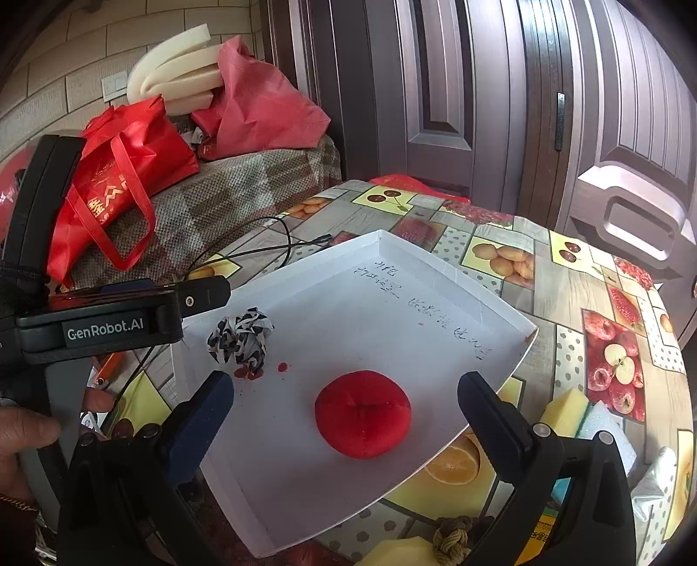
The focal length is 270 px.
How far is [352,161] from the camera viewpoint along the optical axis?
0.77 meters

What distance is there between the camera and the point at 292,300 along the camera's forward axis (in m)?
0.33

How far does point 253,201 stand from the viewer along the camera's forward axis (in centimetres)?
58.2

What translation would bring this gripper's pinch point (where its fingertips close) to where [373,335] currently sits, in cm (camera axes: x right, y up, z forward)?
(2.8, -0.6, 15.0)

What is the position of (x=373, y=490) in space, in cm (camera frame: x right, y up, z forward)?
(2.1, -14.6, 16.2)

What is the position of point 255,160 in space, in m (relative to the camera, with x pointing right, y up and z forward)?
(-0.204, 0.304, 0.526)

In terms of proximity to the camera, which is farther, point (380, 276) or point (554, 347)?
point (380, 276)

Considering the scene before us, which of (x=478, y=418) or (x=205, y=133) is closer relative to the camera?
(x=478, y=418)

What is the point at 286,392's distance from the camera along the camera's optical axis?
23.3 centimetres

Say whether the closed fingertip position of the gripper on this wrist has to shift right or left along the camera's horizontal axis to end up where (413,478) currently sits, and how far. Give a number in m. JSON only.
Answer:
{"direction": "right", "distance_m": 0.052}

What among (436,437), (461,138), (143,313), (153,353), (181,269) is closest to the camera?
(143,313)

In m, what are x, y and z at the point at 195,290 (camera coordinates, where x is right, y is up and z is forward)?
(-0.078, 0.003, 0.125)

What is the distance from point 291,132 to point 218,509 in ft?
2.22

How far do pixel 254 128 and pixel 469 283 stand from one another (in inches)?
21.17

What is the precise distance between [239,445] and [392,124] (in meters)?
0.93

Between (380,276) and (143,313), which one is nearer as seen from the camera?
(143,313)

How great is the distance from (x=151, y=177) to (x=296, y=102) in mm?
374

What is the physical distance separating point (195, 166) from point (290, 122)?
0.24m

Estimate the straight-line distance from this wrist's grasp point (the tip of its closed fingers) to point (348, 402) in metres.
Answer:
0.06

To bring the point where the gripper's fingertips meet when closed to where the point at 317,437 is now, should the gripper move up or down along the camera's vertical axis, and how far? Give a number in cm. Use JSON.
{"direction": "down", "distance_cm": 8.1}

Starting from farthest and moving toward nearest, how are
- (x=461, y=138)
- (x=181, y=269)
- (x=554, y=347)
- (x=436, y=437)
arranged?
(x=461, y=138) > (x=181, y=269) > (x=554, y=347) > (x=436, y=437)

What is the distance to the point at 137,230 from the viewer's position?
39.0 centimetres

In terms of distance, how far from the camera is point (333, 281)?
35.0cm

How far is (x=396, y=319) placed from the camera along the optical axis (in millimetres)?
294

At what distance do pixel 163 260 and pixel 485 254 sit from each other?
23.73 inches

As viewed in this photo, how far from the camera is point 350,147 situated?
2.424ft

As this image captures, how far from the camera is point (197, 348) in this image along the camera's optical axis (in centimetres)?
27.3
